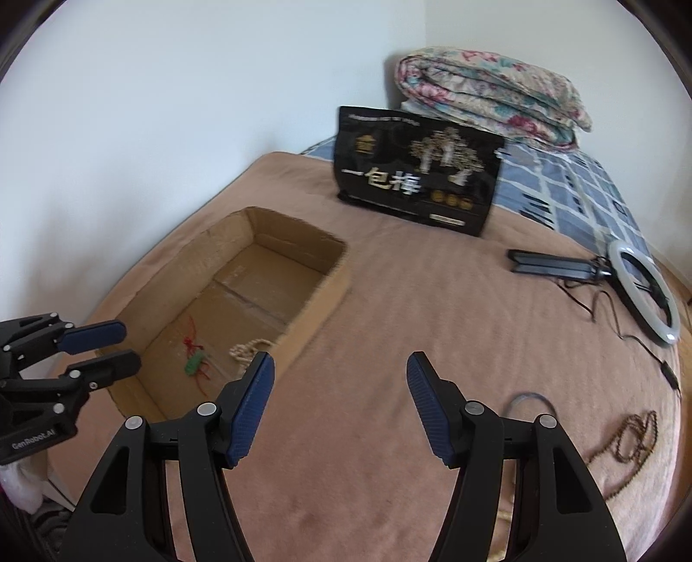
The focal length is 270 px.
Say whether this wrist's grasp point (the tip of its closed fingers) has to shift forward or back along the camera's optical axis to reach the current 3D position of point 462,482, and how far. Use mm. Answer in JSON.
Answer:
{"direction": "back", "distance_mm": 82}

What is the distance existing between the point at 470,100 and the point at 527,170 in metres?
0.37

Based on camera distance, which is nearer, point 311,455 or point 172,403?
point 311,455

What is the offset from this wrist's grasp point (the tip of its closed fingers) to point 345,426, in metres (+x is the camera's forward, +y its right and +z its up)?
(0.078, 0.003, -0.082)

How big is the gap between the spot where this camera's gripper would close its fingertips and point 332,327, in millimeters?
142

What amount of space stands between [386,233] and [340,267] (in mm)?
147

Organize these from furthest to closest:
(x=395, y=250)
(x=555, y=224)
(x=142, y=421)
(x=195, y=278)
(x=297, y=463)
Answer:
(x=555, y=224), (x=395, y=250), (x=195, y=278), (x=297, y=463), (x=142, y=421)

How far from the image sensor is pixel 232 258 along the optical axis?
0.34 meters

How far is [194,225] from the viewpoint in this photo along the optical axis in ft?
1.34

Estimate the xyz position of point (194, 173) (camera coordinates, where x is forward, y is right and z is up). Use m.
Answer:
(0.411, -0.274, 0.213)

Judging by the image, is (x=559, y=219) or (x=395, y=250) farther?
(x=559, y=219)

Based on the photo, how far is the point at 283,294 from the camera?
0.972 ft

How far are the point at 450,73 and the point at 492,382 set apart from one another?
975 millimetres

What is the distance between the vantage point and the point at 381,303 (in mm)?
286

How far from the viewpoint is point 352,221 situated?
38.1 cm

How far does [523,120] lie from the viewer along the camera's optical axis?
627 mm

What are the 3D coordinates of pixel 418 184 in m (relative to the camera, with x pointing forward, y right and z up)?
(0.335, 0.107, 0.141)

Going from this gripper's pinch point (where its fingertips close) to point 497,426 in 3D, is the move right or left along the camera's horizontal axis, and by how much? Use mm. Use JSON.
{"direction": "right", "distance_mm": 47}

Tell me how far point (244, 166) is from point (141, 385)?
0.47 metres

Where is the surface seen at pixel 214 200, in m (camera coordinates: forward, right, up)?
(0.452, -0.243, 0.168)

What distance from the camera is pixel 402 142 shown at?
1.025ft

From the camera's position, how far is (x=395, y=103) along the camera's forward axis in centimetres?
92.0

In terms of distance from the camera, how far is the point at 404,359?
0.24m

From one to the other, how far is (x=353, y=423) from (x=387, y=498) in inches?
2.95

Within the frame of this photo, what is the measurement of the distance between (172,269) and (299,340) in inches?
6.94

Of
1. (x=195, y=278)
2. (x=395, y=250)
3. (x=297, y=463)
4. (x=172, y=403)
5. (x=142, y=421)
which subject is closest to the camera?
(x=142, y=421)

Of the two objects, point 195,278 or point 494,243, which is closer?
point 195,278
